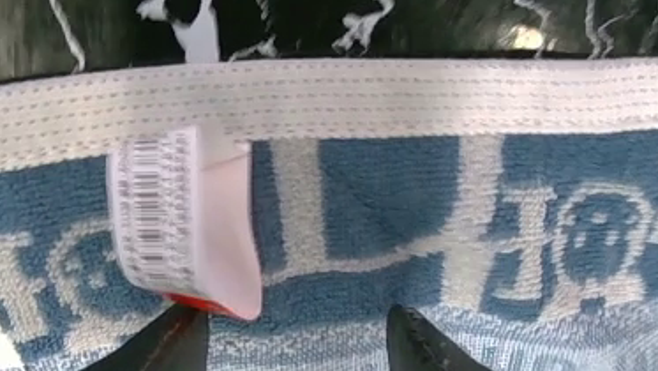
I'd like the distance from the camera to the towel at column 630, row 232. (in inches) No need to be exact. Approximately 6 in.
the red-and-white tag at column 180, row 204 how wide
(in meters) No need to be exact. Approximately 0.03 m.
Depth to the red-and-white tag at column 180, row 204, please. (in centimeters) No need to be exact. Approximately 13 cm.
